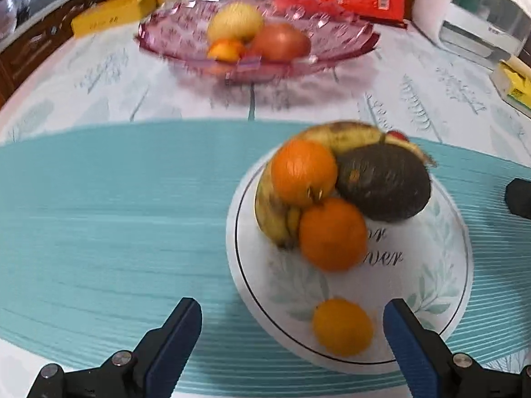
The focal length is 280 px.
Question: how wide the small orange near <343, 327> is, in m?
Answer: approximately 0.032m

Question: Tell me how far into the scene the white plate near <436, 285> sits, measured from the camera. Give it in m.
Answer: approximately 0.189m

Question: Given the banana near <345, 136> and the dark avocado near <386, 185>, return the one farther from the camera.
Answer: the banana

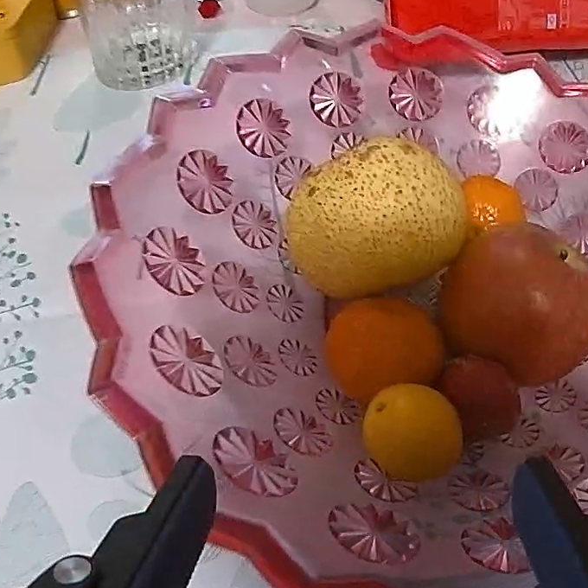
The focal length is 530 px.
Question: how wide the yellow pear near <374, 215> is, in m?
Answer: approximately 0.072m

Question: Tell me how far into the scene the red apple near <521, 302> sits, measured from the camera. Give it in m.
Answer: approximately 0.189m

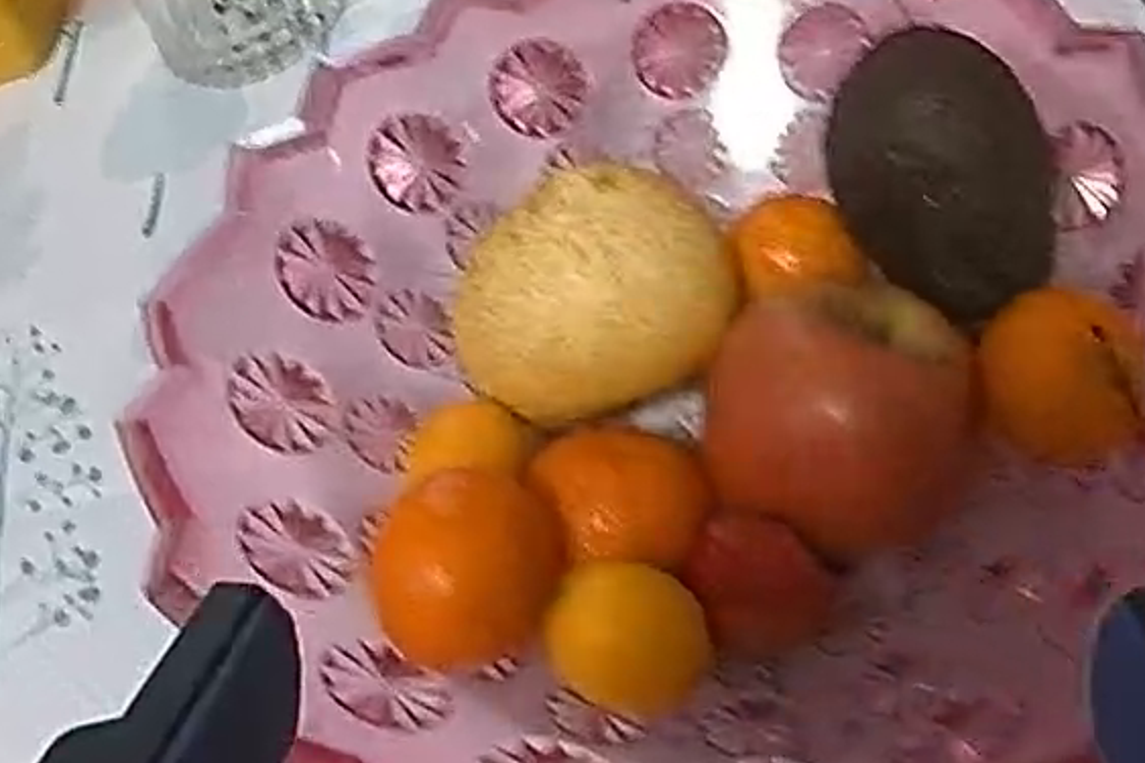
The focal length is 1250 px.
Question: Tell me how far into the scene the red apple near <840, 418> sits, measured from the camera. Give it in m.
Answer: approximately 0.273m

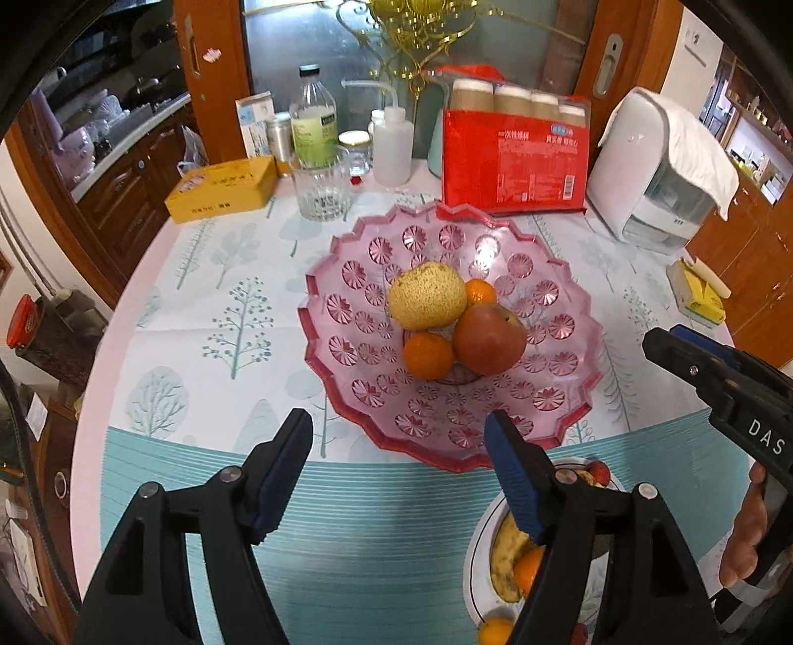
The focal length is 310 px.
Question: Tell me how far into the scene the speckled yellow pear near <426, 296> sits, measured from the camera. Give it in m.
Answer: approximately 0.259m

